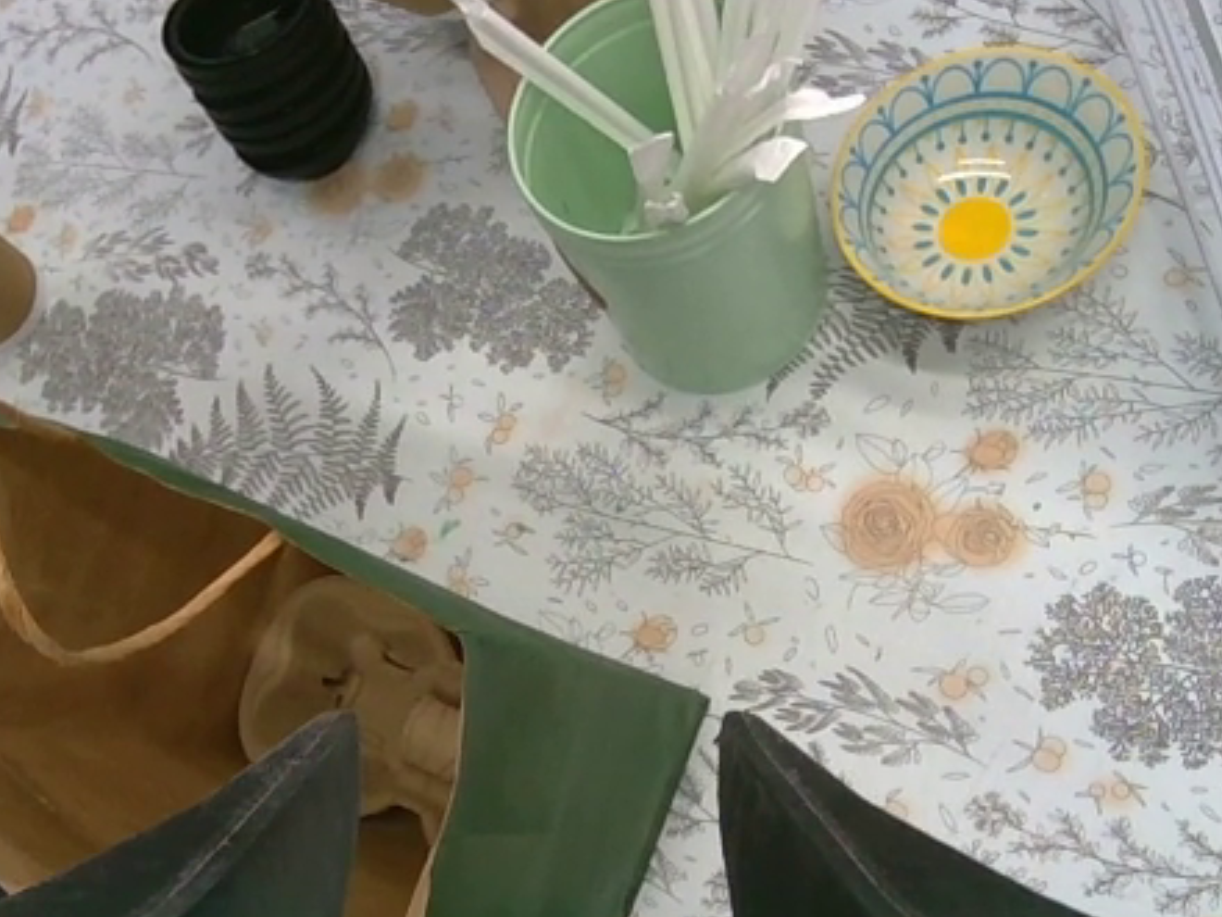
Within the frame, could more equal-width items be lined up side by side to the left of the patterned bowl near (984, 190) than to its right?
yes
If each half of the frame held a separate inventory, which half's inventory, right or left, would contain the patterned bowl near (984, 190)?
right
